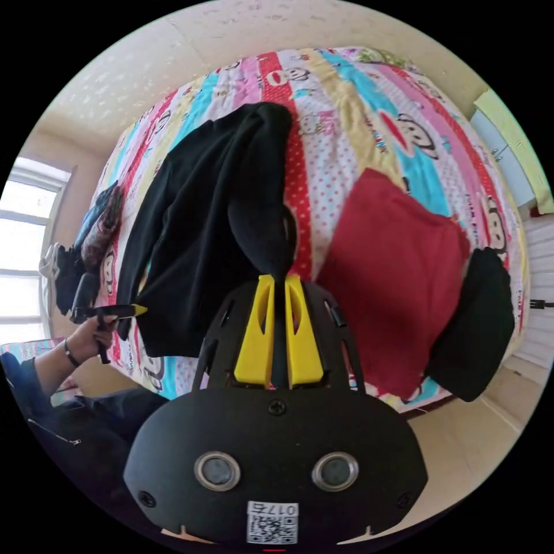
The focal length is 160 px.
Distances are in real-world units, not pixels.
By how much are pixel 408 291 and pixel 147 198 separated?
0.693m

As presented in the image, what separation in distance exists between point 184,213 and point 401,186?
482 mm

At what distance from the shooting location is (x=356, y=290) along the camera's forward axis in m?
0.234

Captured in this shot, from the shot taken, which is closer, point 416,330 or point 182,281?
point 416,330

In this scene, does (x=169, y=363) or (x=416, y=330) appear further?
(x=169, y=363)

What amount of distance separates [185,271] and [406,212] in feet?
1.481

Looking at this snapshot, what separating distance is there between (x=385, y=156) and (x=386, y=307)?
0.333 meters

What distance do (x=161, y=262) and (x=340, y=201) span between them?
0.413 m

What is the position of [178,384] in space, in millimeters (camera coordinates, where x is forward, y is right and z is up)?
(329, -259, -265)

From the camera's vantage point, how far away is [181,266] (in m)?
0.323

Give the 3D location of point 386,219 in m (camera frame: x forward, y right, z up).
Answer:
(0.228, 0.188, 0.109)

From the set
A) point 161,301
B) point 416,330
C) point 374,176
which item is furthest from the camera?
point 161,301

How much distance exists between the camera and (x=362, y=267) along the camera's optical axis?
236 millimetres

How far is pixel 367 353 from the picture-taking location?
0.718 ft

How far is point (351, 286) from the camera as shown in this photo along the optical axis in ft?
0.780

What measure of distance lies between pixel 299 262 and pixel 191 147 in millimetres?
478

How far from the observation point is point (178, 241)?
0.328 meters

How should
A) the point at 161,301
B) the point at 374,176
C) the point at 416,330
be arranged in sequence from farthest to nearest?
the point at 161,301, the point at 374,176, the point at 416,330

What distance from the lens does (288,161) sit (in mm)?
293

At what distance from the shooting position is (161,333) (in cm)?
30.4

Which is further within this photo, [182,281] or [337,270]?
[182,281]

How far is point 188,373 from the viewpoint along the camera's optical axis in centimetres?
32.4

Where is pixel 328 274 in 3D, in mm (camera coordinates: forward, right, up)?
(255, 85, 13)
